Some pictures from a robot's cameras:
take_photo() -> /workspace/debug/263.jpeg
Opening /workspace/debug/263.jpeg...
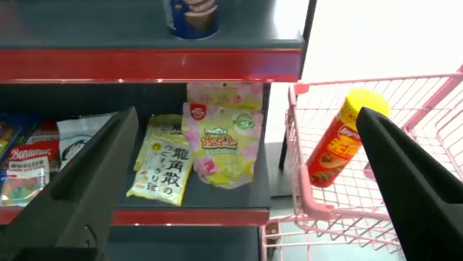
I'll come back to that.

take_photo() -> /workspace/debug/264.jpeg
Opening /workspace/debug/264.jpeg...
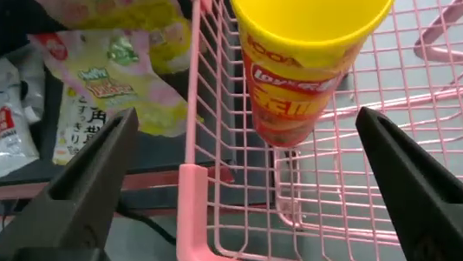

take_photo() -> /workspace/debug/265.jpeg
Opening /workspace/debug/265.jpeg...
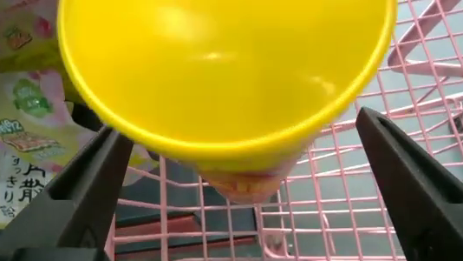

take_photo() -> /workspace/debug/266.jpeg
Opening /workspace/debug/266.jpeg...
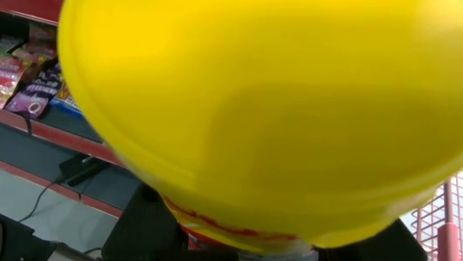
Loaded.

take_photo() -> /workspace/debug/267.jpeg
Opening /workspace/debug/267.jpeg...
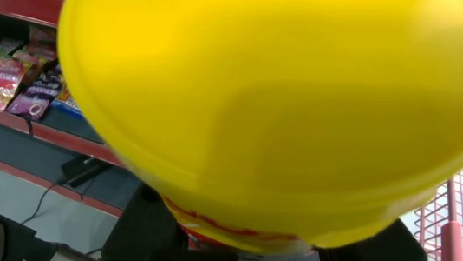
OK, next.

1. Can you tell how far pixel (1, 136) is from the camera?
It's 122.4 cm away.
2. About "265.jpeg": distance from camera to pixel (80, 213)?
7.4 cm.
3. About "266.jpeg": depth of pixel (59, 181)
Its depth is about 108.8 cm.
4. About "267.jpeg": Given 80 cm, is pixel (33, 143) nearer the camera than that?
No
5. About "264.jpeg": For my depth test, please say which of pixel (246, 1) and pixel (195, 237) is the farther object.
The more distant is pixel (195, 237).
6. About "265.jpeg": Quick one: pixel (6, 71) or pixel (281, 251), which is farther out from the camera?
Pixel (281, 251) is further away.
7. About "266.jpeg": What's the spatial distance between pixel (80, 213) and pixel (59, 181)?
Estimated: 15.0 cm.
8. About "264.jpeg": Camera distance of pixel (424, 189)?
8.0 cm, roughly.
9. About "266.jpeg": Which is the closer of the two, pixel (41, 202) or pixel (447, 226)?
Pixel (447, 226), it seems.
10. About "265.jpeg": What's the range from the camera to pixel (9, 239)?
Depth: 6.3 cm.
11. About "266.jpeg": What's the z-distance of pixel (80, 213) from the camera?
Roughly 109.8 cm from the viewpoint.
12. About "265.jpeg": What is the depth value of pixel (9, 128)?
Around 25.7 cm.
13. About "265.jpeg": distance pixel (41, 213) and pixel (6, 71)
That's roughly 31.5 cm.
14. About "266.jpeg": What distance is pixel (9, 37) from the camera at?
Close to 93.0 cm.
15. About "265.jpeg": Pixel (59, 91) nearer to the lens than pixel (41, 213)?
No
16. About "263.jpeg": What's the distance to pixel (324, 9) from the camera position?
Close to 263.2 cm.
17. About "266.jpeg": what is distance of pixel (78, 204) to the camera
Around 111.7 cm.
